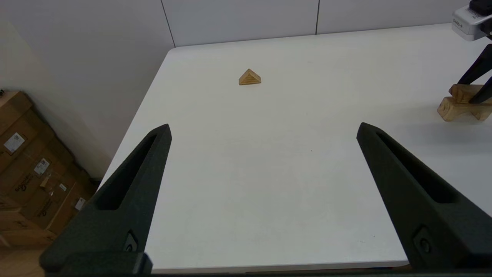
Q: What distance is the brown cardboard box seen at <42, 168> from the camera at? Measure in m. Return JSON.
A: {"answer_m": 0.972}
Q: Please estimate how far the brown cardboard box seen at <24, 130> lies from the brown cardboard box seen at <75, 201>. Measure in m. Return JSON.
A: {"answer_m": 0.417}
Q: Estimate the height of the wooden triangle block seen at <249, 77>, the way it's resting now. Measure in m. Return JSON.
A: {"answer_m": 0.021}
